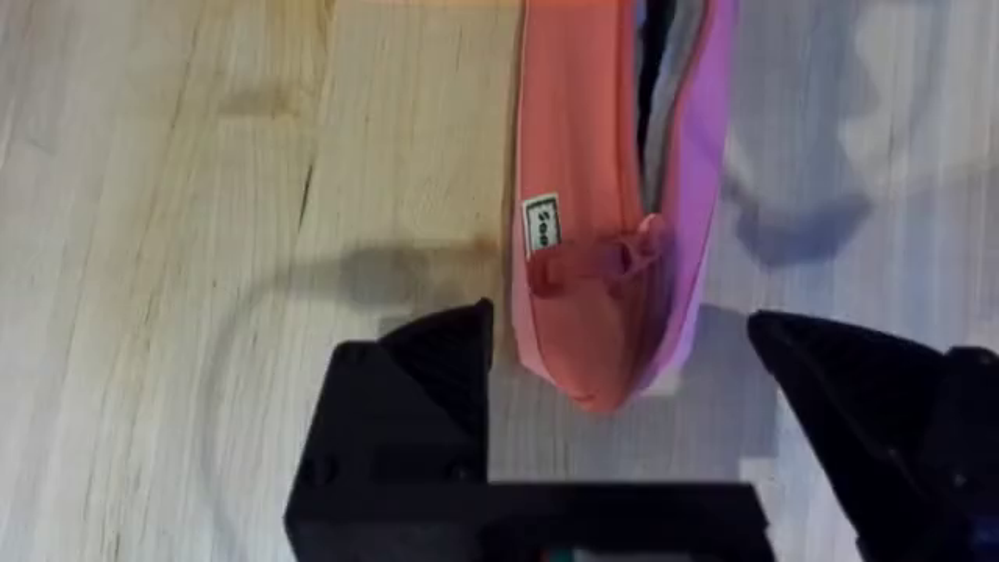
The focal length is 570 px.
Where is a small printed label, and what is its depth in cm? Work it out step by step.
Pixel: (542, 231)
Edge pixels: (539, 196), (544, 248)
Span in pixels = sqrt((544 - 539)^2 + (248 - 196)^2) = 52 px
True span ≈ 1.9 cm
Depth = focal length * true span / span in pixels = 570 * 1.9 / 52 = 20.8 cm
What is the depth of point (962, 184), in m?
0.273
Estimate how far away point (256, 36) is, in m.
0.269
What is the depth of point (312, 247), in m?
0.260
